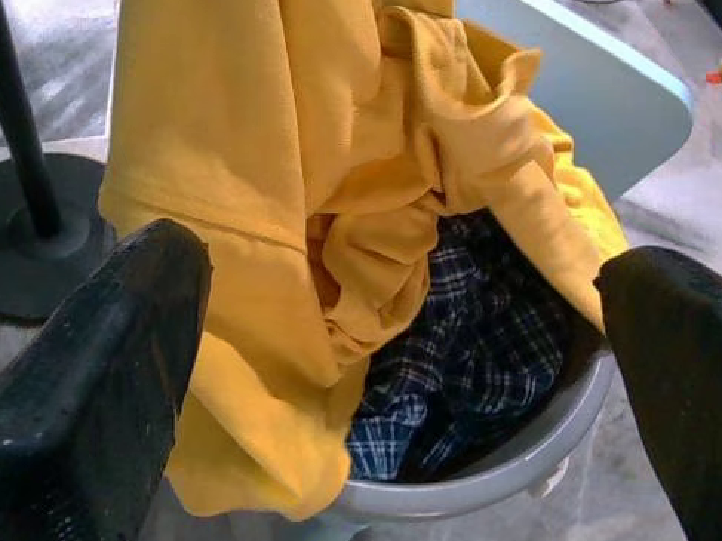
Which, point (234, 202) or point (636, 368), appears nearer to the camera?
point (636, 368)

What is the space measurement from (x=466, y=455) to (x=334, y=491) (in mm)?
106

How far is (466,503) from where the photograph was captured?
31.7 centimetres

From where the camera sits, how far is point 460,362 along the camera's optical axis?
1.219ft

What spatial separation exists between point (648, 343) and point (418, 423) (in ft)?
0.880

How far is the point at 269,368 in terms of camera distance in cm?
28.1

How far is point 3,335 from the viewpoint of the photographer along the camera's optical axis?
0.829 meters

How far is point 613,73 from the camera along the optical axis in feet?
1.462

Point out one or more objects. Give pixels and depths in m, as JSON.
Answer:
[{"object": "dark plaid garment", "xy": [467, 349], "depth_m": 0.377}]

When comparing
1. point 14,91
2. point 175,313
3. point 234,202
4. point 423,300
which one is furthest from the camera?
point 14,91

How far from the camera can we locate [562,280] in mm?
322

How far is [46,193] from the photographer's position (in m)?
0.816

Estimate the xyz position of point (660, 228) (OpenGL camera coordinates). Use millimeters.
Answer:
(639, 89, -1288)

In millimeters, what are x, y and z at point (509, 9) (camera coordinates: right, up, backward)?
(111, 195, -440)

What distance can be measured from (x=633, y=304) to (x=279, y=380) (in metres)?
0.214

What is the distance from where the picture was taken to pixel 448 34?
9.67 inches

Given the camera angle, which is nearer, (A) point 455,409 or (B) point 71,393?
(B) point 71,393

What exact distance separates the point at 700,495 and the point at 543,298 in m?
0.311
